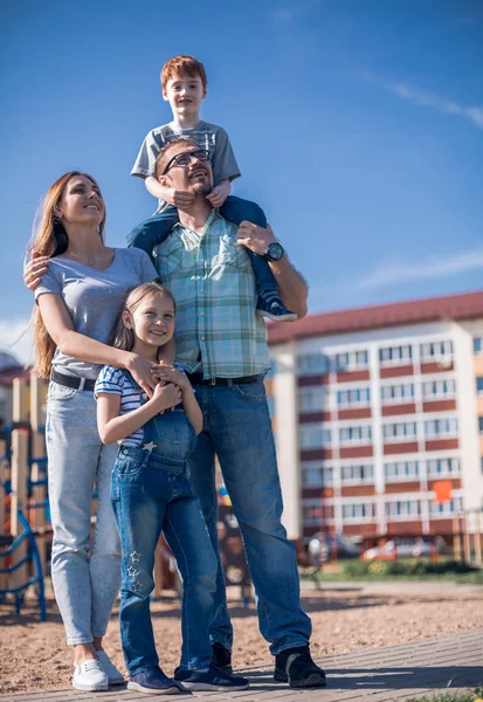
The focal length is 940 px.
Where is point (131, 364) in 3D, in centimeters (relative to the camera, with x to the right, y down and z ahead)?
(-45, 6, 387)

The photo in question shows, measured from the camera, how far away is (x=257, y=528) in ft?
13.7

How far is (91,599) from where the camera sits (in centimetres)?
408

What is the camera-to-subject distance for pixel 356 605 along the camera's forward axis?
11227mm

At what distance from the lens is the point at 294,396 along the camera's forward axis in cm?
6481

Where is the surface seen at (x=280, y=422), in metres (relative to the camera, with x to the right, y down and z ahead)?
(2.65, 4.93, 64.69)

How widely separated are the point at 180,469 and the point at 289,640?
0.89 m

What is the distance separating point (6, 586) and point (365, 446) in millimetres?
54375

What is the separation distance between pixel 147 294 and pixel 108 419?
0.57 meters

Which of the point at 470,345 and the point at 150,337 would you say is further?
the point at 470,345

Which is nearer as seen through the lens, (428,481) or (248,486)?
(248,486)

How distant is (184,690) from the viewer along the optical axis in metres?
3.69

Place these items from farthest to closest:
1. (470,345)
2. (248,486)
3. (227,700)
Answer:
(470,345) > (248,486) > (227,700)

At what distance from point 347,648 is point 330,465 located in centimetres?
5874

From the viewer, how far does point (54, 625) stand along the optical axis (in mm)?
8242

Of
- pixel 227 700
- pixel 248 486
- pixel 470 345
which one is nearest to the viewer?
pixel 227 700

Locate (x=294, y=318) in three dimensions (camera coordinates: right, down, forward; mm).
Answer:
(236, -144, 4227)

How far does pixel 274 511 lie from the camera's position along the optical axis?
420cm

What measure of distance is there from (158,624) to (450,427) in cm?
5396

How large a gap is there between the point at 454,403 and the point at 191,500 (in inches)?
2299

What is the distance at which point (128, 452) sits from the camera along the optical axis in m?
3.83

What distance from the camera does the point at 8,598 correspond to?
10906mm

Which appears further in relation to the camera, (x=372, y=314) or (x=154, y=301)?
(x=372, y=314)
